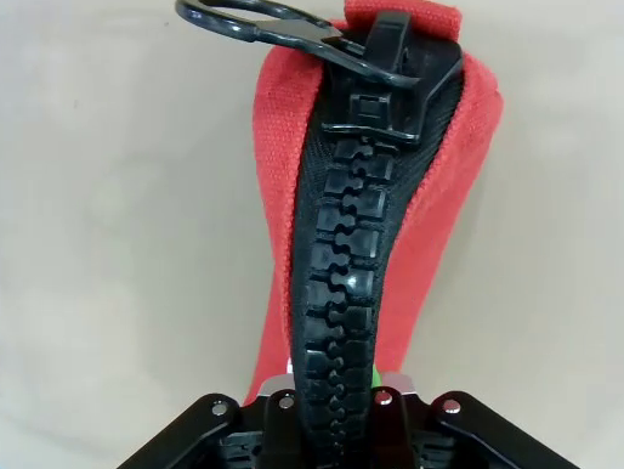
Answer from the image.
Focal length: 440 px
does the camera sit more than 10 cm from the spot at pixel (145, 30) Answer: Yes.
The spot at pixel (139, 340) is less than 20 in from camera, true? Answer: Yes.
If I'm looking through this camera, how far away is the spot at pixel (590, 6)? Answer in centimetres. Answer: Approximately 15 cm.
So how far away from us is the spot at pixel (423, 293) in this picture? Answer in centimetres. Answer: It's roughly 20 cm from the lens.
